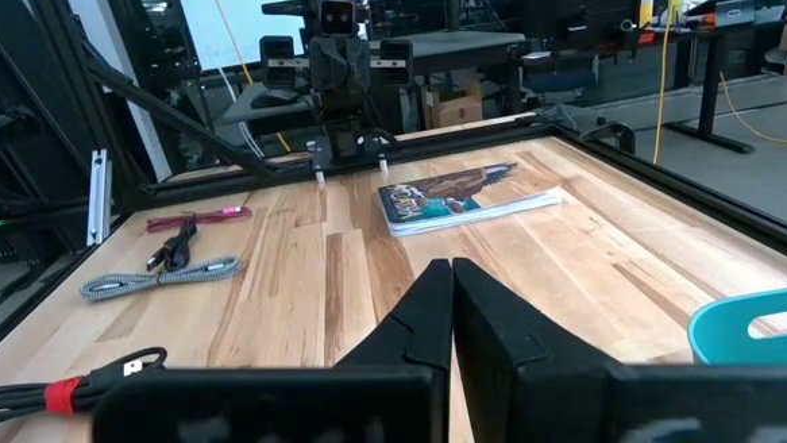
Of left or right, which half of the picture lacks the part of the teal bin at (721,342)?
left
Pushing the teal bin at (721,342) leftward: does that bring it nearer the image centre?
yes
